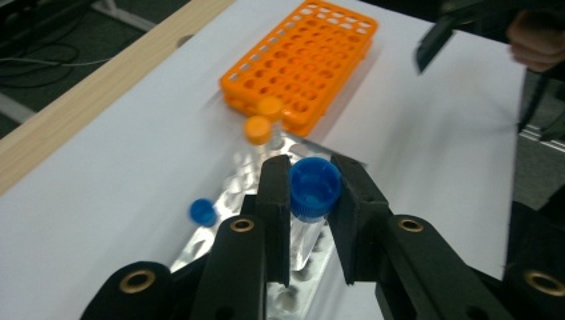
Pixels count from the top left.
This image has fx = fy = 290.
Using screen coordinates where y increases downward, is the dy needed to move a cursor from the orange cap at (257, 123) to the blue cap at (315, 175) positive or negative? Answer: positive
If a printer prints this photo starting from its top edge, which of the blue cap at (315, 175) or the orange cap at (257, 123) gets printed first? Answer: the orange cap
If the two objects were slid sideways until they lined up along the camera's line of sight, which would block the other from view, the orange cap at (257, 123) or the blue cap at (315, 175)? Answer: the blue cap
